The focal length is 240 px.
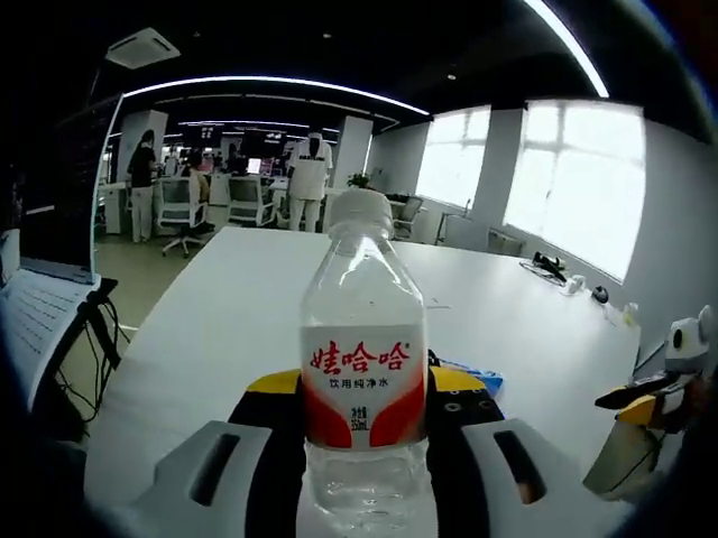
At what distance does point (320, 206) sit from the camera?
3066 mm

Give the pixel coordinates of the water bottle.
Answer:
(364, 370)

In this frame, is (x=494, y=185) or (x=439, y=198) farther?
(x=439, y=198)

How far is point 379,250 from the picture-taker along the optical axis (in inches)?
4.14

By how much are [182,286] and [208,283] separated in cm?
7.1

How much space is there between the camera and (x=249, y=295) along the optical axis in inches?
19.15

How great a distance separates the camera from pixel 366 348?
0.257ft

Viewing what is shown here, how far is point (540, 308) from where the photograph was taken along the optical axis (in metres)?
0.721

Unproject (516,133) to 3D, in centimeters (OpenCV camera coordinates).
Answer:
(199.6, -175.9, 229.9)

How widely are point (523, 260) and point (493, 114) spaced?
2568mm

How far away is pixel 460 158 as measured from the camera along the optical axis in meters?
3.556

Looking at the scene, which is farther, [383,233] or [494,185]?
[494,185]

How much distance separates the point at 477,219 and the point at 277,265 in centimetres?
317.1

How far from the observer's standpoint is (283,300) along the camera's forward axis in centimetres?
50.0

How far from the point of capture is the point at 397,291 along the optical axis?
3.64 inches

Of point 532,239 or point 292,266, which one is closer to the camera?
point 292,266

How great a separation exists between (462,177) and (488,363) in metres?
3.795

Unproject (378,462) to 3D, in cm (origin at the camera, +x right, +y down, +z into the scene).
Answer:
(0.5, 7.7, 6.9)
